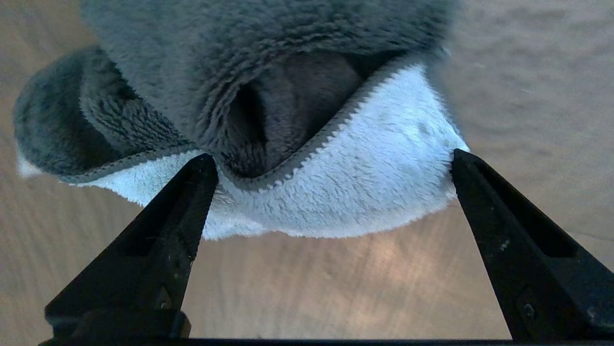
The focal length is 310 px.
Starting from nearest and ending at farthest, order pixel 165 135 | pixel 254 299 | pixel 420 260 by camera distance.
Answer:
1. pixel 165 135
2. pixel 420 260
3. pixel 254 299

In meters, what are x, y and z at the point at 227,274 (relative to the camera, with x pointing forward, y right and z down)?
(0.170, -0.042, 0.052)

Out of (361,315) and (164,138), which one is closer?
(164,138)

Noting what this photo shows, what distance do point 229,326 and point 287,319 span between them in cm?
3.7

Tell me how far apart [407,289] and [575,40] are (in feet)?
0.462

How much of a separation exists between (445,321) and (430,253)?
1.59 inches

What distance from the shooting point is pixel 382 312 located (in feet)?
0.539

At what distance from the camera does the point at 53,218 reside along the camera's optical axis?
0.168 metres

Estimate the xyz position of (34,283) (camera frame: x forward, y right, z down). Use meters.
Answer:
(0.191, -0.165, 0.063)

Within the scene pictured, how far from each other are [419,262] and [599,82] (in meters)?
0.117

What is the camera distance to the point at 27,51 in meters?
0.131

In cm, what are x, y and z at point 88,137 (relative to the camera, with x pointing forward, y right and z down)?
(12.9, -9.0, -1.7)

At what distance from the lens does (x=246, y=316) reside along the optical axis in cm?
17.9

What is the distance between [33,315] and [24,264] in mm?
45

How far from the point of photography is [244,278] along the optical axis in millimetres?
169

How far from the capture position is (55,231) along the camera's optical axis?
17.2cm

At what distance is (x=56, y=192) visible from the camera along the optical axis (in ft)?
0.535

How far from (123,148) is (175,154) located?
0.029m

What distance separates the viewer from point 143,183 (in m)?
0.125

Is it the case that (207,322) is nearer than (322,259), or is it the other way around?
(322,259)

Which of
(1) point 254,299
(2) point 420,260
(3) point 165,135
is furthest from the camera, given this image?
(1) point 254,299

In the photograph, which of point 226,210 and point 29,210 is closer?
point 226,210

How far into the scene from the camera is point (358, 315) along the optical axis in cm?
16.7
